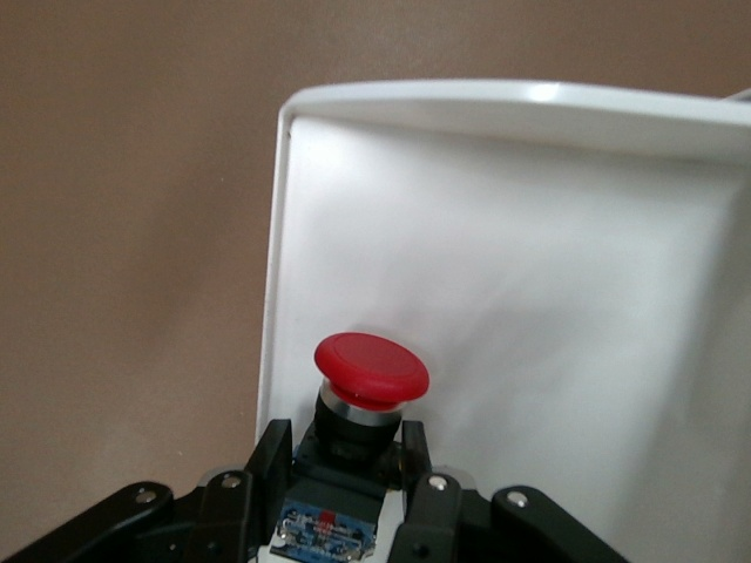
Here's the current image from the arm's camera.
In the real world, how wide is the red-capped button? 3.8 cm
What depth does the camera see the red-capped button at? 14.3 cm
